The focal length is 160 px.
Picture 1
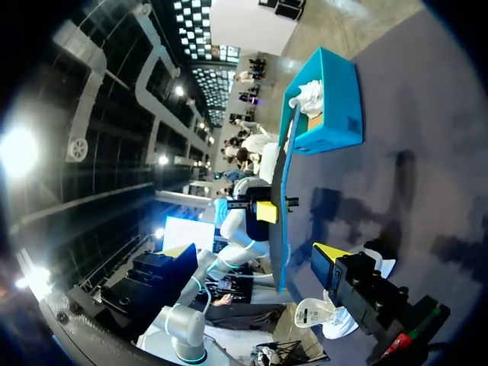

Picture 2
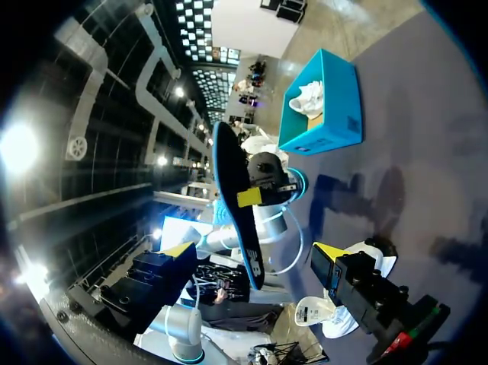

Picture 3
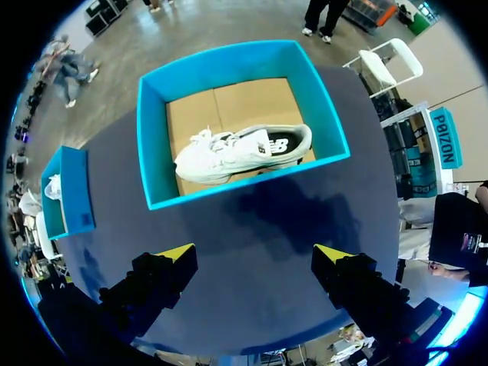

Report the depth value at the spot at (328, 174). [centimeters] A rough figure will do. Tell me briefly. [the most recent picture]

Estimated at 38 cm.

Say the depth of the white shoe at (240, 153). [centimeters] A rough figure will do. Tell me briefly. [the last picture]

Its depth is about 28 cm.

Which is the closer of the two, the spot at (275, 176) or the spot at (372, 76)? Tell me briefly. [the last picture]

The spot at (275, 176) is closest.

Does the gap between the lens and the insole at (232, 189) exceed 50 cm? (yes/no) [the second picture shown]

No

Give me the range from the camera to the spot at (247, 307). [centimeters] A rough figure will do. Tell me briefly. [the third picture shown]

It's 37 cm away.

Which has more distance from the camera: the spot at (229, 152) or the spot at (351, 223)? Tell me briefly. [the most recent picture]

The spot at (351, 223) sits farther back.

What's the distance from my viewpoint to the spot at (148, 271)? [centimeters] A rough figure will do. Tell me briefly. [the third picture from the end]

The depth is 6 cm.

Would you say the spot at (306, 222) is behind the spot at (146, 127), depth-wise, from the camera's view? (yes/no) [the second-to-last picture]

No

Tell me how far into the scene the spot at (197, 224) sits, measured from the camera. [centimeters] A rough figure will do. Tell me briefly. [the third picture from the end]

Approximately 188 cm.

